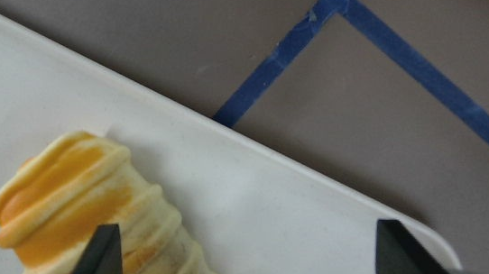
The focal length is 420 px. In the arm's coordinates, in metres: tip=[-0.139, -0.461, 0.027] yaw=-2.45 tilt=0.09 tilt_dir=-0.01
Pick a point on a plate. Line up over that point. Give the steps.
Plate: pixel (278, 228)
Spot straight below the gripper: (246, 202)
Error right in the image ≈ 0.014 m
Error up in the image ≈ -0.013 m
Image right, in the arm's axes = (cos(yaw), sin(yaw)) = (cos(-2.45), sin(-2.45)) = (-0.770, -0.638)
Image up, in the arm's axes = (-sin(yaw), cos(yaw)) = (0.638, -0.770)
Move = error right × image right + error up × image up = 0.014 × (-0.770, -0.638) + (-0.013) × (0.638, -0.770) = (-0.019, 0.001) m
Target = tip + move = (-0.139, -0.461) + (-0.019, 0.001) = (-0.158, -0.460) m
Length of the move = √((-0.019)² + 0.001²) = 0.019 m
Already lined up (within 0.02 m)? 0.019 < 0.02, so yes
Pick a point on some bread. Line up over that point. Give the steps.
Bread: pixel (81, 184)
Spot straight below the gripper: (246, 202)
Error right in the image ≈ -0.064 m
Error up in the image ≈ 0.018 m
Image right, in the arm's axes = (cos(yaw), sin(yaw)) = (cos(-2.45), sin(-2.45)) = (-0.770, -0.638)
Image up, in the arm's axes = (-sin(yaw), cos(yaw)) = (0.638, -0.770)
Move = error right × image right + error up × image up = -0.064 × (-0.770, -0.638) + 0.018 × (0.638, -0.770) = (0.061, 0.027) m
Target = tip + move = (-0.139, -0.461) + (0.061, 0.027) = (-0.078, -0.434) m
Length of the move = √(0.061² + 0.027²) = 0.067 m
Already lined up (within 0.02 m)? 0.067 ≥ 0.02, so no
